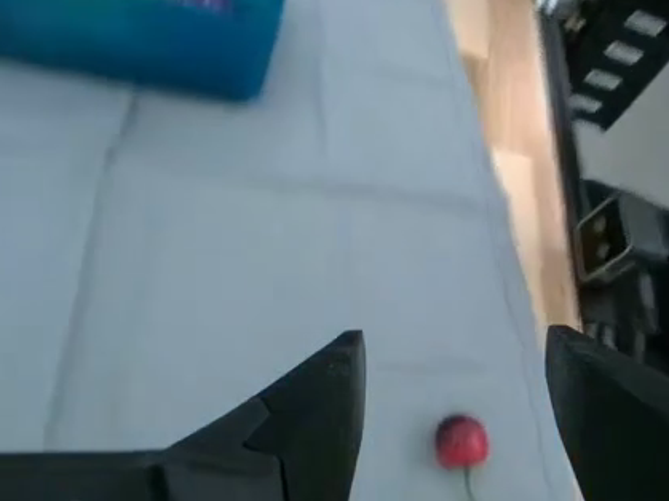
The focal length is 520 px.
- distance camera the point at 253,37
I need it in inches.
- 11 in.
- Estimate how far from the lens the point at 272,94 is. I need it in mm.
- 345 mm.
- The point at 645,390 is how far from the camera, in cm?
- 7 cm.
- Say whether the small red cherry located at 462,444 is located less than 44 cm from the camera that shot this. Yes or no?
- Yes.
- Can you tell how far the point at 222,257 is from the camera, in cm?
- 27 cm.
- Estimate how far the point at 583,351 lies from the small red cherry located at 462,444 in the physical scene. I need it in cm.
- 16 cm.
